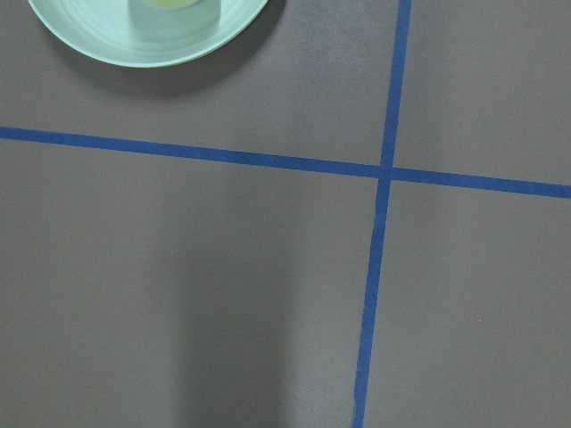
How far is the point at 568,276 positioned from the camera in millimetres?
324

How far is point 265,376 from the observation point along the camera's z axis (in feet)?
1.11

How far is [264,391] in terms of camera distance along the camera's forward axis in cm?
33.9

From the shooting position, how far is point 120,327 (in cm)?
34.8

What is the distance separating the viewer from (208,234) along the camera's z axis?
1.130 feet

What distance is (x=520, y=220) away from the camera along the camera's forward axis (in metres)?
0.33

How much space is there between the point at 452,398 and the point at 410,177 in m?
0.18

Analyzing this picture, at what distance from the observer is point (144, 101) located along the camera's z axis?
1.149 feet

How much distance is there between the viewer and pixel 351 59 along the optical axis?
339 millimetres

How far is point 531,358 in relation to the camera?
1.067ft

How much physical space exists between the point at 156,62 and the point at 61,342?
0.25 metres

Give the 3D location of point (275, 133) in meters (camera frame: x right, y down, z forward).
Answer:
(-0.009, -0.066, 0.342)

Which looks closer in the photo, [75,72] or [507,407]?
[507,407]

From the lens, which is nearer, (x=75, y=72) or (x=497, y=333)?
(x=497, y=333)

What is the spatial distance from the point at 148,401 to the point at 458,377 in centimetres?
25.5

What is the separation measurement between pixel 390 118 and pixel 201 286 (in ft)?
0.69

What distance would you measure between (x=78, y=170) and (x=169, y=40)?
0.14 m

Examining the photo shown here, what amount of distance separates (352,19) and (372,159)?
4.61 inches

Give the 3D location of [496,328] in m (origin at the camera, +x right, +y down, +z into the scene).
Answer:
(0.168, 0.093, 0.327)

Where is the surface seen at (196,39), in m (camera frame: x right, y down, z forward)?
(-0.073, -0.141, 0.335)
